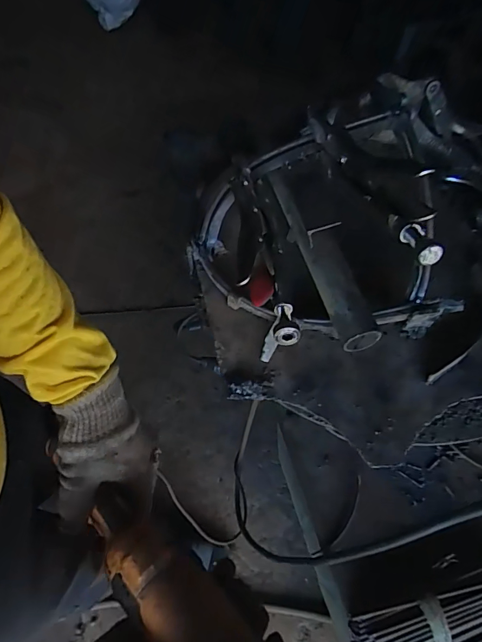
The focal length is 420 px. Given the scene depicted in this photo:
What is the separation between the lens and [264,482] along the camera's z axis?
3.741 ft

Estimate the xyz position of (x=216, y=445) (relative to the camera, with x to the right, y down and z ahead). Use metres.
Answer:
(-0.067, 0.344, 1.159)

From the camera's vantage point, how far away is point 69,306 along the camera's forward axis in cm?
35.6

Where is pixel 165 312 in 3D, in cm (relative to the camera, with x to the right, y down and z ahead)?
(-24.0, -2.8, 133.0)

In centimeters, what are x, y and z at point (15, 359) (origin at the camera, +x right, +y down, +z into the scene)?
(-18.1, 3.1, 33.5)

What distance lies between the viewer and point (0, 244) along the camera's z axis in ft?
1.00

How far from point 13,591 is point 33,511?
0.289ft

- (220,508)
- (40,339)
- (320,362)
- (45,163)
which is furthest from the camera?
(45,163)

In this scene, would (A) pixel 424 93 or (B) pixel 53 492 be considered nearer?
(A) pixel 424 93

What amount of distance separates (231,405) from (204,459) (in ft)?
0.54

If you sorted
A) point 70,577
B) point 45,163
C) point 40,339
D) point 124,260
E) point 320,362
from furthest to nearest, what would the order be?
point 45,163 → point 124,260 → point 70,577 → point 320,362 → point 40,339

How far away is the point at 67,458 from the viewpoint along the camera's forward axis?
0.37 metres

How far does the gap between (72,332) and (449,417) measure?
1.096ft

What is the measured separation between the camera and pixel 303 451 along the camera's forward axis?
65.1 cm

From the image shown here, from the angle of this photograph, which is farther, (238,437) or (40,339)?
(238,437)

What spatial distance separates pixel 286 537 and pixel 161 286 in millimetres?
950

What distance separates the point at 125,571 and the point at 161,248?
136.1cm

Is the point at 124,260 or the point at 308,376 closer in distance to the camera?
the point at 308,376

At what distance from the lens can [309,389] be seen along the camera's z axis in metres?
0.36

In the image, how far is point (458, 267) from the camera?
0.41 m

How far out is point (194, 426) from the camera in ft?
3.90

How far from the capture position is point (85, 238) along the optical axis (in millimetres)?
1623
